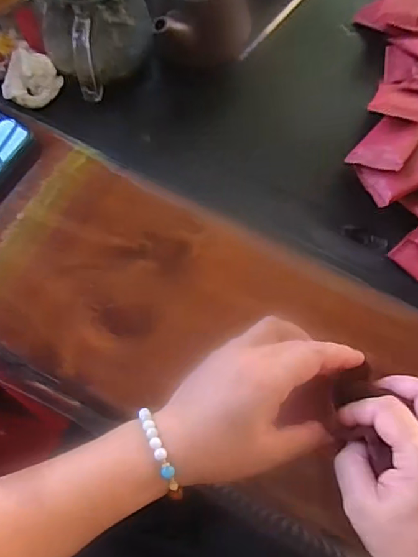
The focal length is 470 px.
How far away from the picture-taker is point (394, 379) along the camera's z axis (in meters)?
0.30

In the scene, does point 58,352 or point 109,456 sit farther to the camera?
point 58,352

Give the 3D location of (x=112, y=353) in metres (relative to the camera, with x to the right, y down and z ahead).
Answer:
(-0.075, 0.061, 0.359)

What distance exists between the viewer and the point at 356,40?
52.1 cm

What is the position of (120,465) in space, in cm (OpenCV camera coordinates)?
(-5.3, 11.5, 26.8)

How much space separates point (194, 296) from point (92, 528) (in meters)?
0.19

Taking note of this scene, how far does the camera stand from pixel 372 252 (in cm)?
40.1

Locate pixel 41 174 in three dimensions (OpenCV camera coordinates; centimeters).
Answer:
(-14.5, -8.4, 43.0)

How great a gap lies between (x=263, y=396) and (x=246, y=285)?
122mm

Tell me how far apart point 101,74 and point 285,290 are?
0.26 m

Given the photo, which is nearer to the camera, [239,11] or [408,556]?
[408,556]

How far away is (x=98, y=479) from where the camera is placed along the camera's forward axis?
26.1cm

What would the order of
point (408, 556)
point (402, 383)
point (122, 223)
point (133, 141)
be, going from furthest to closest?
point (133, 141) → point (122, 223) → point (402, 383) → point (408, 556)

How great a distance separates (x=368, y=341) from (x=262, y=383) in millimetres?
116

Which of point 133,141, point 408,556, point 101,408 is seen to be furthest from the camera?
point 133,141

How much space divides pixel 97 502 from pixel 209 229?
23.5cm

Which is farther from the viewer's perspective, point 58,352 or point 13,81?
point 13,81

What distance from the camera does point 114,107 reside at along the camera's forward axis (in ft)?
1.56

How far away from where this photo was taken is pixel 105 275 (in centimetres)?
38.4

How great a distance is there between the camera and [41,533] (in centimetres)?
24.9

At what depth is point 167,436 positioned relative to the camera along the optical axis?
0.28 meters

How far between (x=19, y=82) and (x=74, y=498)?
377 mm

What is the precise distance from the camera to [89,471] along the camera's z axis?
10.43 inches
